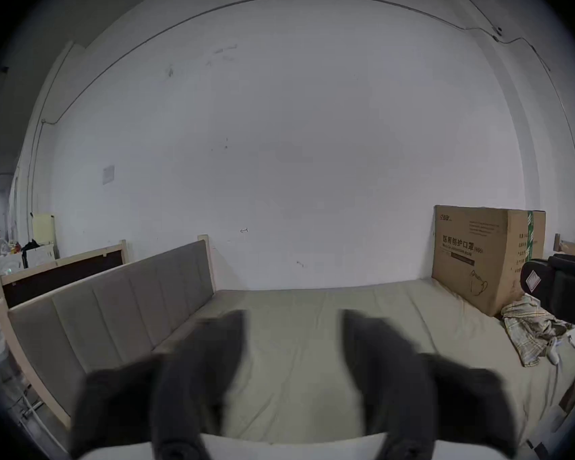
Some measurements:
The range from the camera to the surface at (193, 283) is 94.3 centimetres.
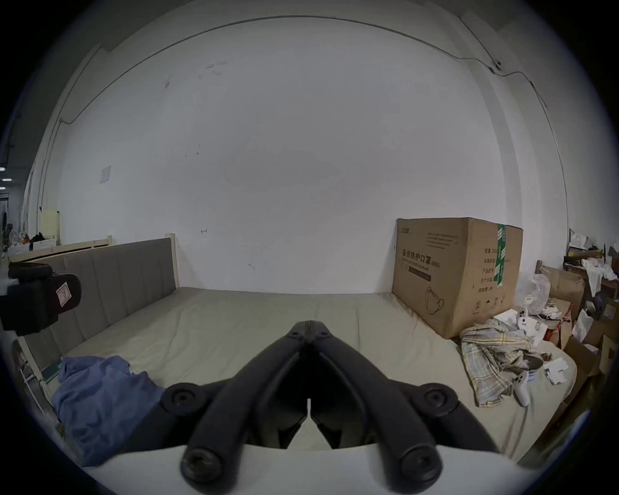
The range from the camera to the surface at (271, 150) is 101.1 centimetres.
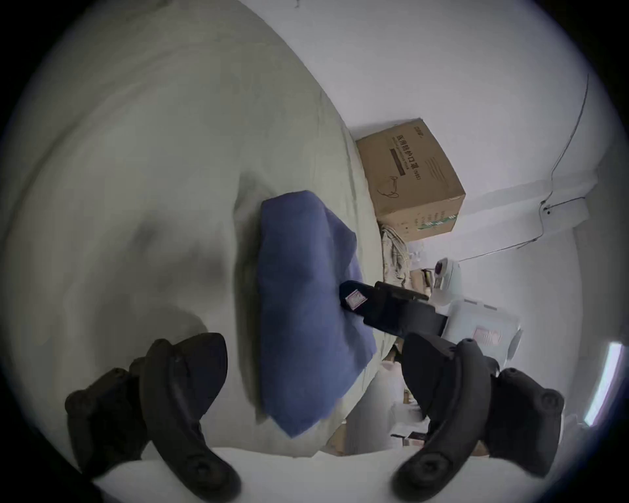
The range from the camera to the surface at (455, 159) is 116.3 centimetres.
